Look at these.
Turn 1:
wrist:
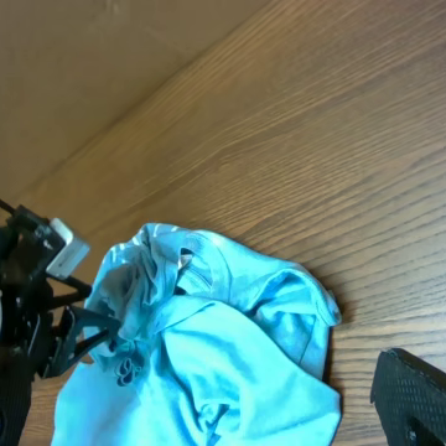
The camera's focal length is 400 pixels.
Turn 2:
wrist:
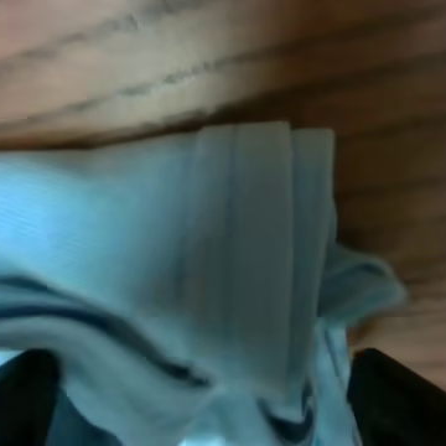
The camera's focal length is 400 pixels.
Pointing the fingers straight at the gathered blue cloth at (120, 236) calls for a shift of 0.016 m to the left and 0.036 m up.
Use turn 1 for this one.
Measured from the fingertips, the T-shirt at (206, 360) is 0.309 m away.
